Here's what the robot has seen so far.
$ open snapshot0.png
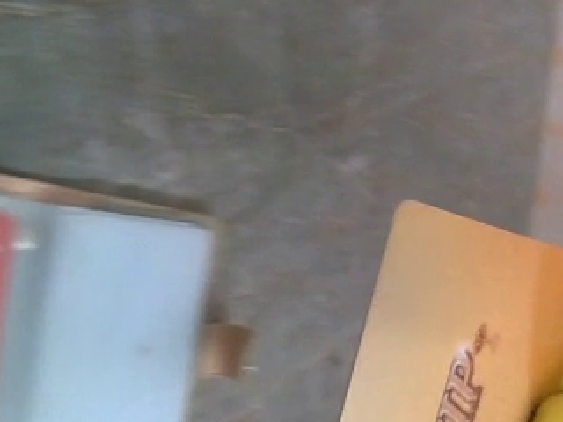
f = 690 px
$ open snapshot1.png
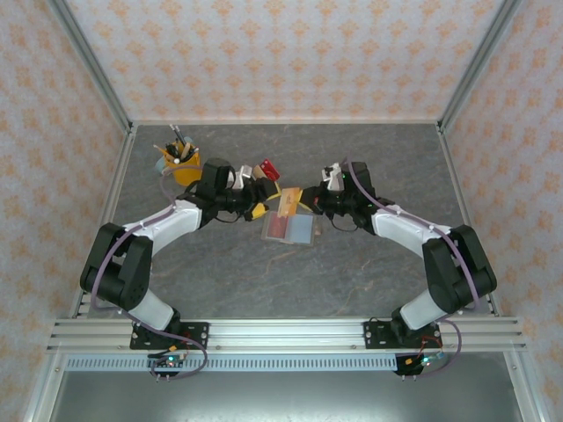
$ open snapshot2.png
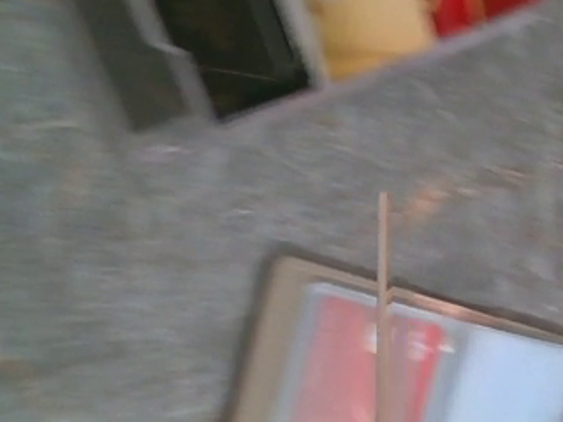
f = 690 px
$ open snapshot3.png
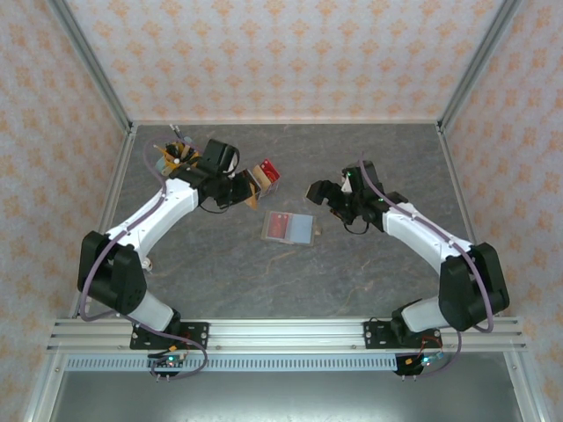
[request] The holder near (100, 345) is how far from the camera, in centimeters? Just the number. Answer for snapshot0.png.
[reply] 21.7
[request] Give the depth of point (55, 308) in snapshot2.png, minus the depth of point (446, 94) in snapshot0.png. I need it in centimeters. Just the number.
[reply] -22.4
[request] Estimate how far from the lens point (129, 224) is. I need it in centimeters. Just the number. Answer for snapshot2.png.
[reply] 22.3
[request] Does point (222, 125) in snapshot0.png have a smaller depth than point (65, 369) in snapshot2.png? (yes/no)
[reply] no
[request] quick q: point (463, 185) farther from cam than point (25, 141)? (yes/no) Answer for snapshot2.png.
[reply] yes
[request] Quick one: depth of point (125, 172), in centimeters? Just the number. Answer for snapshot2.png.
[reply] 22.2
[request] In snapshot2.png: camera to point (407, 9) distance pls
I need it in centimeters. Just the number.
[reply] 19.2
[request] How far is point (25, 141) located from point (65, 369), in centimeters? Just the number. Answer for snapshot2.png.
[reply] 6.8
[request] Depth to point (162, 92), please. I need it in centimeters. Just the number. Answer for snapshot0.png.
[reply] 24.3
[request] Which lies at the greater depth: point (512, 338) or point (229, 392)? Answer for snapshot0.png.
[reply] point (229, 392)
